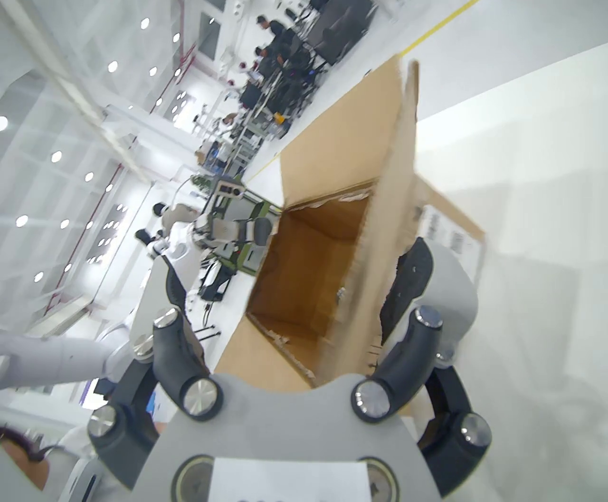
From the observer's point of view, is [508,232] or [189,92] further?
[189,92]

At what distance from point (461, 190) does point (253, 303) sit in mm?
418

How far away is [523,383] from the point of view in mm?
199

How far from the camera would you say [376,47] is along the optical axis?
2.420 m

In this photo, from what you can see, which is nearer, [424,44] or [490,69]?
[490,69]

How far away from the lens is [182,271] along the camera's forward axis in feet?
1.678

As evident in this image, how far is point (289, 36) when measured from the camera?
3261mm

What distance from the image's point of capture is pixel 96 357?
0.440 metres

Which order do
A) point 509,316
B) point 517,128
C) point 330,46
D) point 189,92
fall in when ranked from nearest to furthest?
point 509,316
point 517,128
point 330,46
point 189,92

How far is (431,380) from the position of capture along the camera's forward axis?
7.6 centimetres

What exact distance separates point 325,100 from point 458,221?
351.0 cm

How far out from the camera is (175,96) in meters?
5.538

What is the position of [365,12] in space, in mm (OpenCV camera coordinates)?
(930, -2995, 2755)

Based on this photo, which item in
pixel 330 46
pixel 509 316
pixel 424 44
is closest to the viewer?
pixel 509 316

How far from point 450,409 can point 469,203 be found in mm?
342

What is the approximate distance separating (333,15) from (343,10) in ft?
0.452

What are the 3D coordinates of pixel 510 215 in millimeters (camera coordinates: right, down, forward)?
(270, -32, 266)

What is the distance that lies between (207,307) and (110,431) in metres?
3.767

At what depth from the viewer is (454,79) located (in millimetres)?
1288

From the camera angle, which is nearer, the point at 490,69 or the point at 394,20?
the point at 490,69

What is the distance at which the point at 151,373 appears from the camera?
0.075m

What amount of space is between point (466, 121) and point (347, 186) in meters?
0.276

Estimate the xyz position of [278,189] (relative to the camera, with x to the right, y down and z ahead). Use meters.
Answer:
(-0.242, -0.695, 3.103)
